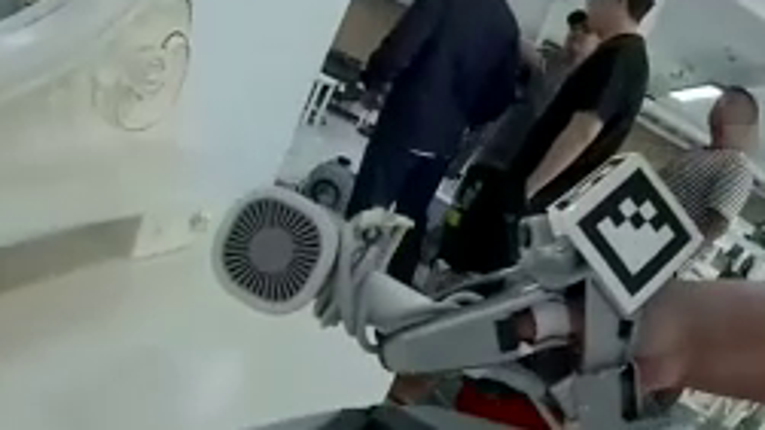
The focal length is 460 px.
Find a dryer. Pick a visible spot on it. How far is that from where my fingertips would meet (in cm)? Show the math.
Where the fingertips would meet: at (380, 406), depth ≈ 11.0 cm
Dryer: at (275, 248), depth ≈ 26.9 cm
Ahead = object depth - fingertip depth = 26.9 - 11.0 = 15.9 cm
Right of the fingertips ≈ -5.1 cm
Down from the fingertips ≈ -2.2 cm
Total distance = √(ahead² + right² + down²) = √(15.9² + (-5.1)² + (-2.2)²) = 16.8 cm
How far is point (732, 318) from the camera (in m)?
0.237
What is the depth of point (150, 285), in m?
0.488
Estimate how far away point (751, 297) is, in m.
0.240
